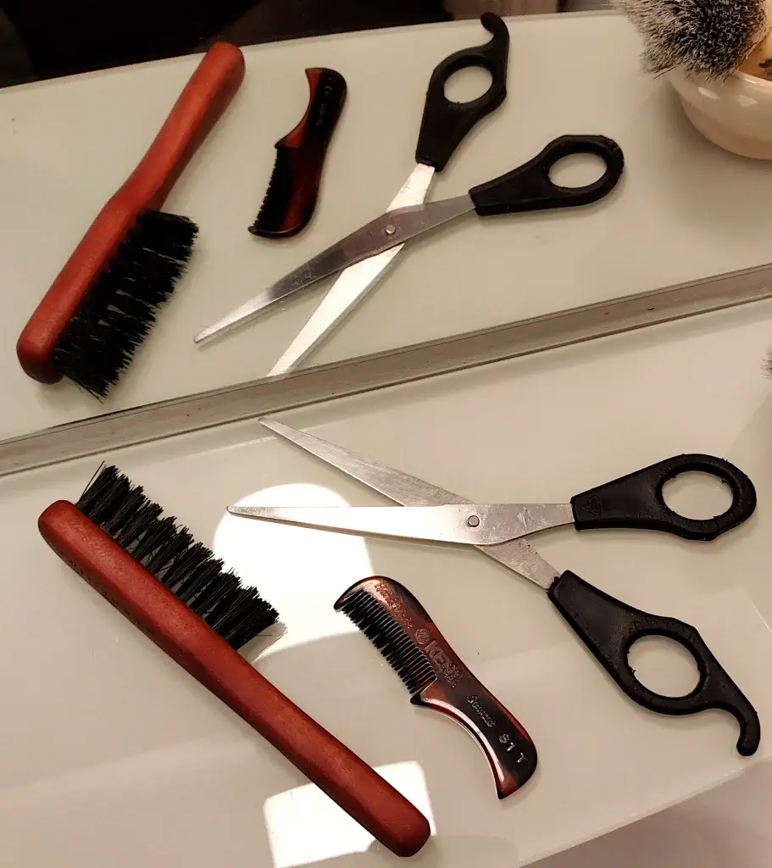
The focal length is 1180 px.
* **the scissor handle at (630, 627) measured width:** 2.4 centimeters
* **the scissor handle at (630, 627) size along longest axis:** 6.8 centimeters
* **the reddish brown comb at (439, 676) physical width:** 1.7 centimeters
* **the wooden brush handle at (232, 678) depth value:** 30.9 centimeters
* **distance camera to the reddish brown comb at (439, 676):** 31.9 centimeters
